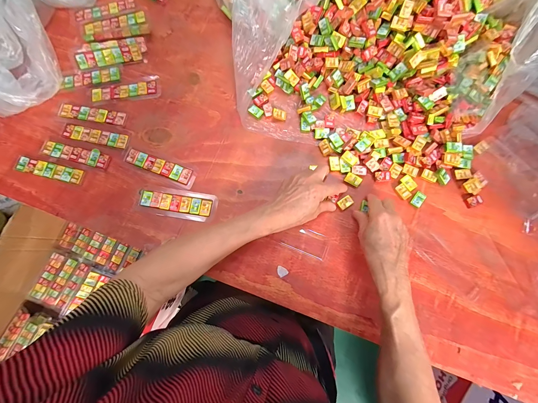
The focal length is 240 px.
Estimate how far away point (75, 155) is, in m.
0.42
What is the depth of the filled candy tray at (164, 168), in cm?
42.2
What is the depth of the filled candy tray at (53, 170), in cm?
41.9
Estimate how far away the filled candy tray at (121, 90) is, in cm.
44.6
